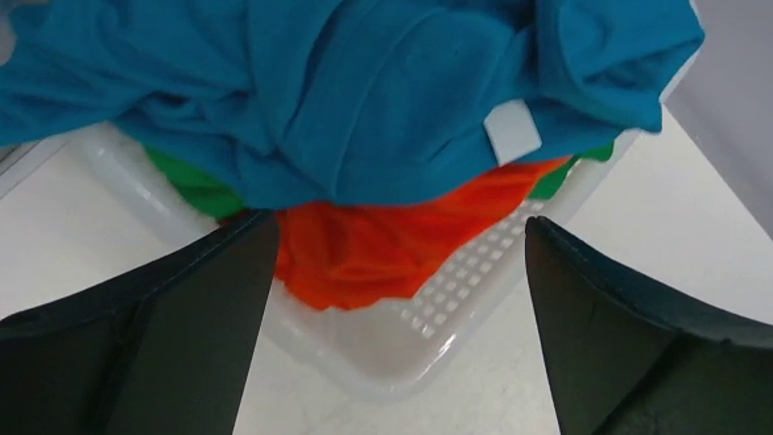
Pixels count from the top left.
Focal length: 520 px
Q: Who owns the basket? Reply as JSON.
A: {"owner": null, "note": "can't tell from the photo"}
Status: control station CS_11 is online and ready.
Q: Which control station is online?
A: The control station online is CS_11.
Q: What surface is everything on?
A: A plain white surface
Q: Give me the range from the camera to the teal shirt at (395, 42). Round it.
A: 18cm
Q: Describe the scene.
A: A white plastic basket with small holes sits on a white surface, holding blue, orange-red and green fabric. The blue cloth lies on top and has a small white patch on it. Two dark gripper fingers reach in from the bottom corners.
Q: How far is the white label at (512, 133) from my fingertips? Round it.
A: 9cm
